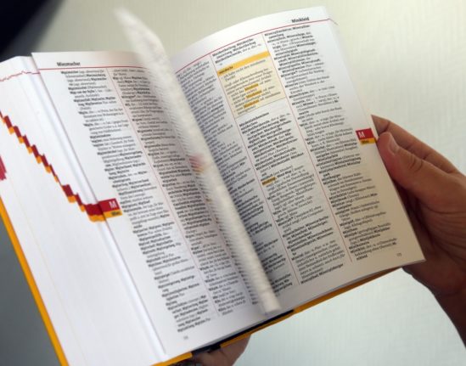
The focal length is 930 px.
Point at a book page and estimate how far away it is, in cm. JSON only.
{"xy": [148, 198], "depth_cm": 53.8}
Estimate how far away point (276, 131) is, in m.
0.570
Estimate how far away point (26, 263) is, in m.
0.527
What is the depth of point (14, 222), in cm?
52.9
